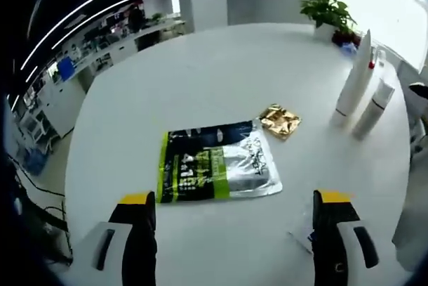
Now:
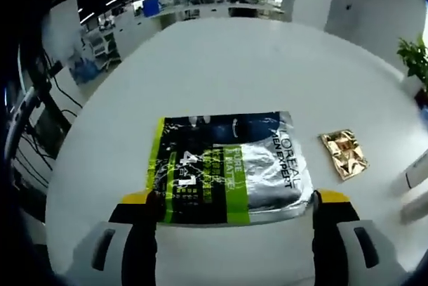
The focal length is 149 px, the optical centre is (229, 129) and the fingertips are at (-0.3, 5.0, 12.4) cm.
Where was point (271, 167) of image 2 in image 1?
[244, 161]
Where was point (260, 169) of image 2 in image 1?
[236, 163]
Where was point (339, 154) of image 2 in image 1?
[274, 124]
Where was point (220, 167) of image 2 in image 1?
[208, 163]
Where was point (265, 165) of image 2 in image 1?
[240, 160]
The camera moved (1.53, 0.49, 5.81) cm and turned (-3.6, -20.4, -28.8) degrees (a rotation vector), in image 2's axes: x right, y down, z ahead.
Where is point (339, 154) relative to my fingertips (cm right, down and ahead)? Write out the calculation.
Same point in image 1: (274, 124)
Lens distortion: too large to triangulate
Estimated depth ≈ 13.6 cm
Right of the camera ≈ 12.8 cm
Down from the camera ≈ 2.9 cm
From the fingertips = (right, down, depth) − fingertips = (12.8, 2.9, 13.6) − (-0.3, 5.0, 12.4) = (13.1, -2.1, 1.2) cm
Between the fingers? no
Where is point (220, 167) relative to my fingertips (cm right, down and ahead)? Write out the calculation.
Same point in image 1: (208, 163)
Lens distortion: too large to triangulate
Estimated depth ≈ 13.2 cm
Right of the camera = (x − centre x) × depth / focal length = (220 − 229) × 13.2 / 149 = -0.8 cm
Down from the camera = (y − centre y) × depth / focal length = (167 − 129) × 13.2 / 149 = 3.4 cm
From the fingertips = (right, down, depth) − fingertips = (-0.8, 3.4, 13.2) − (-0.3, 5.0, 12.4) = (-0.5, -1.6, 0.8) cm
Between the fingers? maybe
